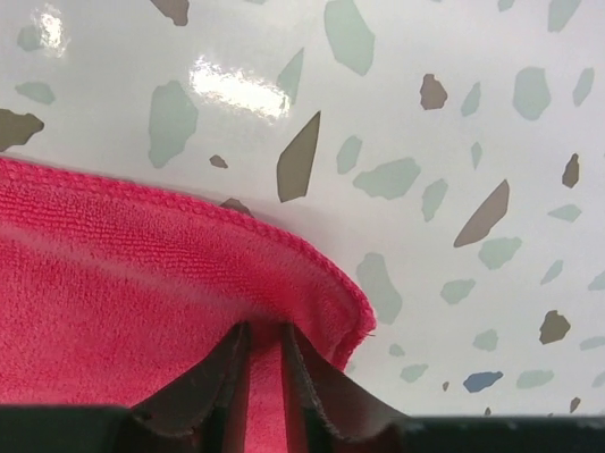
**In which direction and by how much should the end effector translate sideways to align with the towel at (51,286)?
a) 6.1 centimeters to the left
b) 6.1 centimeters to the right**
a

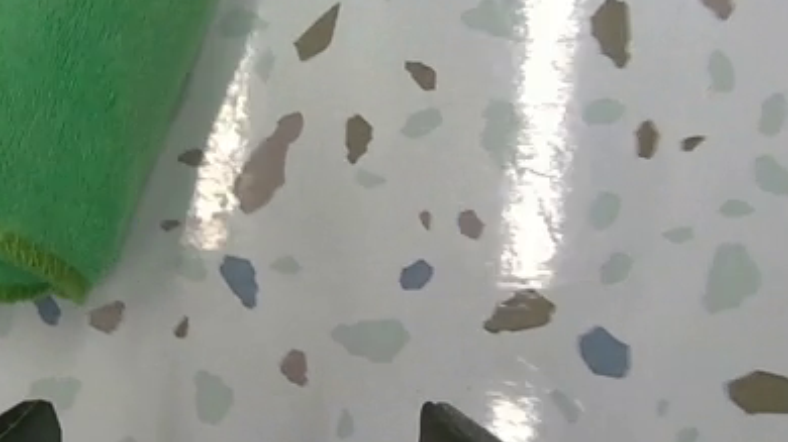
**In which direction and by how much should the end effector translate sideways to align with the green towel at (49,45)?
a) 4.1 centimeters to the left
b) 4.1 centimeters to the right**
a

